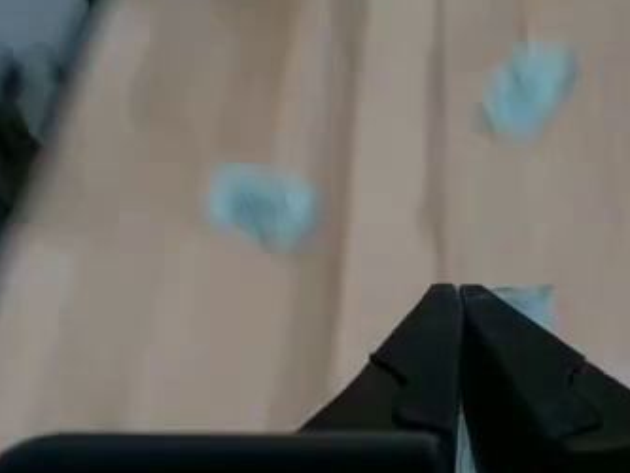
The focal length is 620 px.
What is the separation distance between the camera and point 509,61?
311mm

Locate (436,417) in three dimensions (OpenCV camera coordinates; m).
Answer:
(0.012, 0.018, 0.061)

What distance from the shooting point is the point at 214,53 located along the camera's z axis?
0.372 m

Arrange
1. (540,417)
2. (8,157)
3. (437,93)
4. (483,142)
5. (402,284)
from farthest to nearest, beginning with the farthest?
(8,157) > (437,93) > (483,142) > (402,284) > (540,417)

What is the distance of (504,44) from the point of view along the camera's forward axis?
1.043 ft

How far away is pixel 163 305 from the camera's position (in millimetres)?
301

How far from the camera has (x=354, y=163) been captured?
309 millimetres

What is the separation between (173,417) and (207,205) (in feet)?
0.343

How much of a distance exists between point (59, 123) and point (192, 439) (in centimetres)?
37.9

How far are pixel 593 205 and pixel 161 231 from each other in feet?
0.693

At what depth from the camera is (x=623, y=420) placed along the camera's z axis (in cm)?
5.7

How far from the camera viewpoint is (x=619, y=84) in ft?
0.944

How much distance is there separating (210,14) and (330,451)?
1.286ft

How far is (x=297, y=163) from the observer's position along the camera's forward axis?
1.044 feet

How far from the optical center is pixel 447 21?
0.336 metres

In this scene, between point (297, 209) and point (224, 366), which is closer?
point (224, 366)

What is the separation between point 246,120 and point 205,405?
153mm

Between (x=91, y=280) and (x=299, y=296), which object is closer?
(x=299, y=296)

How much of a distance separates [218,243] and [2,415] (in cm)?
12.1

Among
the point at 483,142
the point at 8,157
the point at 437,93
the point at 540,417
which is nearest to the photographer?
the point at 540,417

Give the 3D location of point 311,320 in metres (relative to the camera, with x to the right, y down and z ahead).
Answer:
(-0.001, 0.037, 0.277)

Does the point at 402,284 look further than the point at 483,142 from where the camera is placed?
No

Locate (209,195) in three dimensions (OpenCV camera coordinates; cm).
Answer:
(-5.3, -2.1, 32.4)
